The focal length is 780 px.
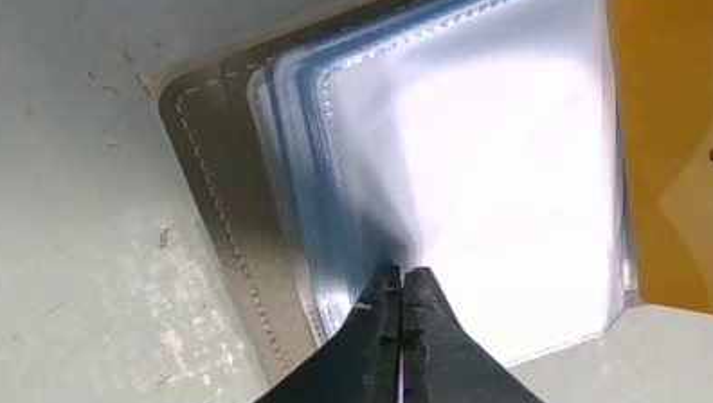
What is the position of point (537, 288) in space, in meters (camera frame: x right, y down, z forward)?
(0.039, 0.019, 0.165)

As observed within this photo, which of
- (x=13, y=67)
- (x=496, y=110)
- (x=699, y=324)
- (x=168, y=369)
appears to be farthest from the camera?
(x=699, y=324)

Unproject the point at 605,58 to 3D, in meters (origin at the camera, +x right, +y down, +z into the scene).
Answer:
(0.045, -0.026, 0.135)

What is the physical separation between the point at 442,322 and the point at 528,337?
0.069 m

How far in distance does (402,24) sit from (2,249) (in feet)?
0.240

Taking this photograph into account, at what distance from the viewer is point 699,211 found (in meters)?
0.149

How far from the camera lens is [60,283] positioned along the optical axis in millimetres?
135

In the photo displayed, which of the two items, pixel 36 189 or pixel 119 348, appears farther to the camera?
pixel 119 348

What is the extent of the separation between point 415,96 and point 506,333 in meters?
0.069

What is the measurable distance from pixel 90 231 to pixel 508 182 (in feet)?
0.243

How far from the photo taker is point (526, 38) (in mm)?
126

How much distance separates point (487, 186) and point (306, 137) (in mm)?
37

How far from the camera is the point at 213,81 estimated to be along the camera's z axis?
12.2 cm

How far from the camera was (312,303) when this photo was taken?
150 millimetres

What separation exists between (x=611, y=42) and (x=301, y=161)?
0.192 ft

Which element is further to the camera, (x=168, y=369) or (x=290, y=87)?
(x=168, y=369)

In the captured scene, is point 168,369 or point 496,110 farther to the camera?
point 168,369

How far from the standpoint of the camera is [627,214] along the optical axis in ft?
0.533

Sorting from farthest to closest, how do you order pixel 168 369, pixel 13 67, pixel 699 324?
pixel 699 324 → pixel 168 369 → pixel 13 67

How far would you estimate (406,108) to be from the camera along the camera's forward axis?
127mm

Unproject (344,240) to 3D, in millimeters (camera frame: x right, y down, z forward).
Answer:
(-2, 7, 139)

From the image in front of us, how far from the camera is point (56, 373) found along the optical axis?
14.5 centimetres

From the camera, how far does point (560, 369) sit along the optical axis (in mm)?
201
